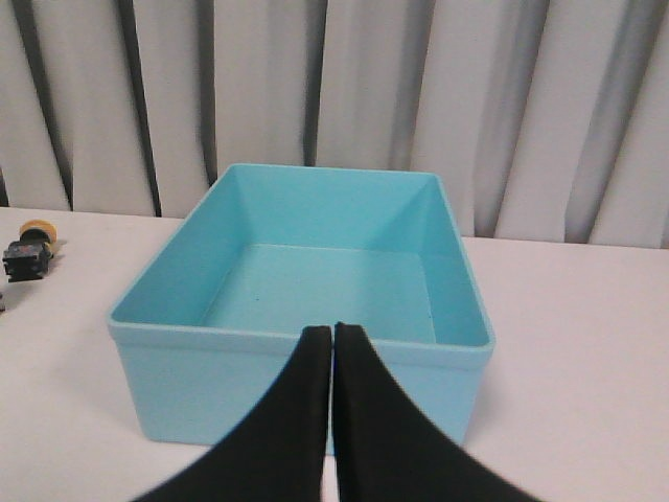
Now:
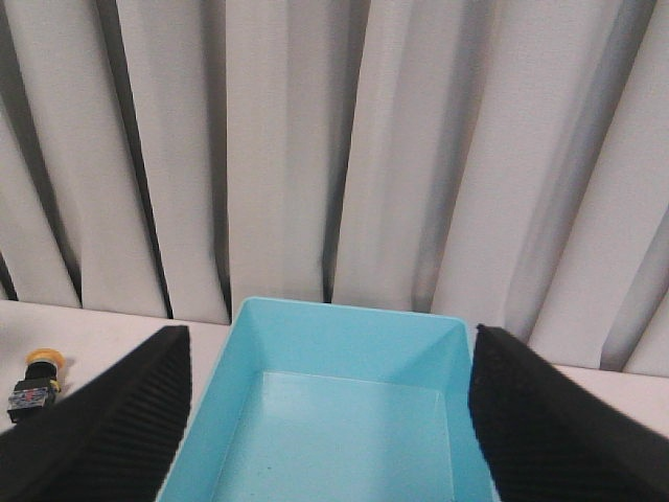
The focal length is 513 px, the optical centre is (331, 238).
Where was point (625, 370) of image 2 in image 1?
[588, 243]
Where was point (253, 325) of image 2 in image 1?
[239, 193]
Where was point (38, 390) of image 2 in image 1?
[32, 246]
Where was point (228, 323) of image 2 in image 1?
hidden
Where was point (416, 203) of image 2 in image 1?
[388, 72]
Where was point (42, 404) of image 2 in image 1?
[36, 255]
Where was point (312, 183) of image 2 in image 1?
[291, 54]
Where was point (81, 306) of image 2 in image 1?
[71, 209]
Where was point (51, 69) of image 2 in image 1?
out of view
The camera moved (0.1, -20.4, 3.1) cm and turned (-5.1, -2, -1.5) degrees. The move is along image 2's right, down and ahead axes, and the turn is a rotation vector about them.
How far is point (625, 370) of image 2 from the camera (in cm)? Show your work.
Match in image 1: (588, 243)
Lens distortion: small
With the camera's turn undone = (588, 243) rotated by (5.1, 2, 1.5) degrees = (612, 204)
Parallax in y = 204 − 370 = -166 px
Pixels from centre = 204 − 238 = -34 px
Depth = (focal length × move down − pixels from centre × move ahead) / parallax = (513 × (-20.4) − (-34) × 3.1) / (-166) = (-10465.2 − (-105.4)) / (-166) = -10359.8 / (-166) = 62.4 cm
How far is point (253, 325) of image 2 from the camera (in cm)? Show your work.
Match in image 1: (239, 193)
Lens distortion: small
With the camera's turn undone = (239, 193) rotated by (5.1, 2, 1.5) degrees = (258, 145)
Parallax in y = 145 − 325 = -180 px
Pixels from centre = 145 − 238 = -93 px
Depth = (focal length × move down − pixels from centre × move ahead) / parallax = (513 × (-20.4) − (-93) × 3.1) / (-180) = (-10465.2 − (-288.3)) / (-180) = -10176.9 / (-180) = 56.5 cm
